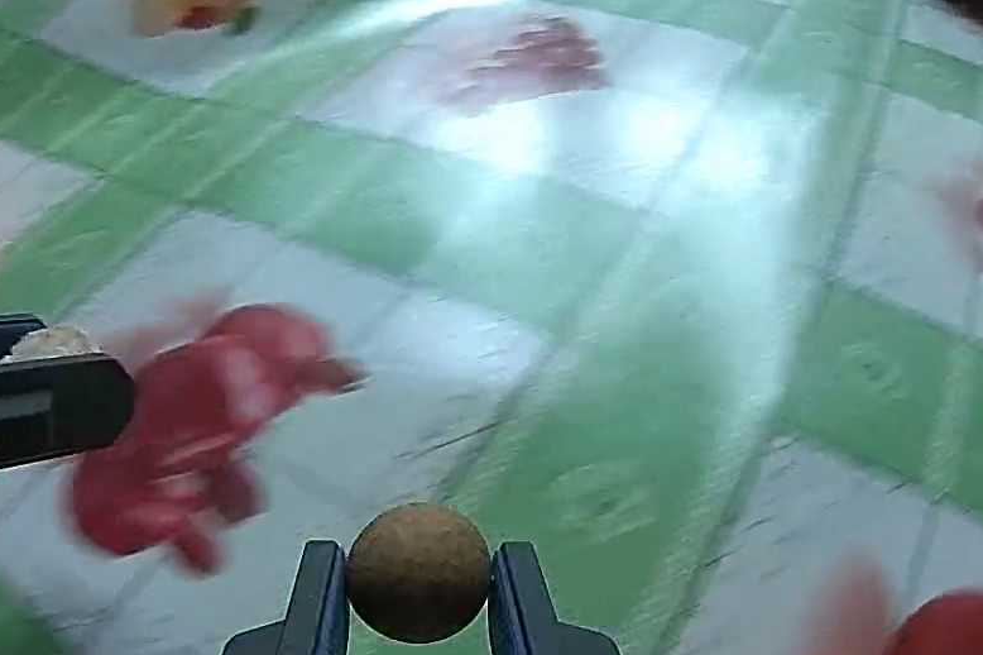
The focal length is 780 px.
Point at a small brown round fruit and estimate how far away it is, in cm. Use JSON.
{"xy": [421, 559], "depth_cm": 11.4}
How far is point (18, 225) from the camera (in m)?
0.285
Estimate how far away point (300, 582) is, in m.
0.108
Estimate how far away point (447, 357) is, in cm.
20.6
